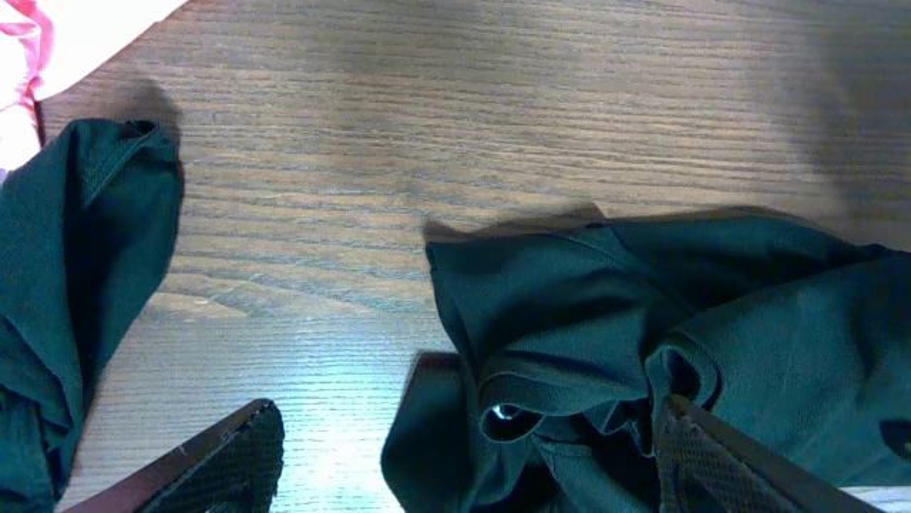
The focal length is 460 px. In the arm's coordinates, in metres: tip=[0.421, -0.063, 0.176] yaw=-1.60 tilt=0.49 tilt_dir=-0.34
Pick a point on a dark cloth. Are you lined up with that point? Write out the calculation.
Dark cloth: at (738, 314)
Where the gripper would land: (407, 315)
Offset right in the picture ≈ 0.174 m
Offset up in the picture ≈ 0.006 m
Picture right, in the arm's axes = (cos(yaw), sin(yaw)) = (cos(-1.60), sin(-1.60)) = (-0.029, -1.000)
Picture up, in the arm's axes = (-sin(yaw), cos(yaw)) = (1.000, -0.029)
Move = offset right × picture right + offset up × picture up = 0.174 × (-0.029, -1.000) + 0.006 × (1.000, -0.029) = (0.001, -0.174) m
Target = tip + move = (0.421, -0.063) + (0.001, -0.174) = (0.422, -0.237) m
Distance to move = √(0.001² + (-0.174)²) = 0.174 m
Lined up (within 0.02 m)? 0.174 ≥ 0.02, so no
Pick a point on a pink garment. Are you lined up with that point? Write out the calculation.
Pink garment: at (61, 34)
Where the gripper would land: (407, 315)
Offset right in the picture ≈ -0.181 m
Offset up in the picture ≈ 0.148 m
Picture right, in the arm's axes = (cos(yaw), sin(yaw)) = (cos(-1.60), sin(-1.60)) = (-0.029, -1.000)
Picture up, in the arm's axes = (-sin(yaw), cos(yaw)) = (1.000, -0.029)
Move = offset right × picture right + offset up × picture up = -0.181 × (-0.029, -1.000) + 0.148 × (1.000, -0.029) = (0.153, 0.177) m
Target = tip + move = (0.421, -0.063) + (0.153, 0.177) = (0.574, 0.114) m
Distance to move = √(0.153² + 0.177²) = 0.234 m
Lined up (within 0.02 m)? 0.234 ≥ 0.02, so no
